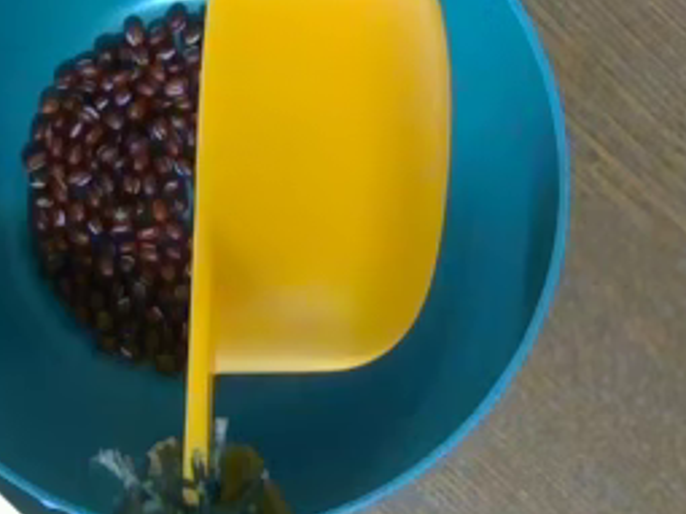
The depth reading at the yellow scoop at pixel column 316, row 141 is 0.102 meters.
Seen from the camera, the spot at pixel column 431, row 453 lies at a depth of 0.209 meters.
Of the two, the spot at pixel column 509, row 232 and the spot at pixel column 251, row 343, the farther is the spot at pixel column 509, row 232.
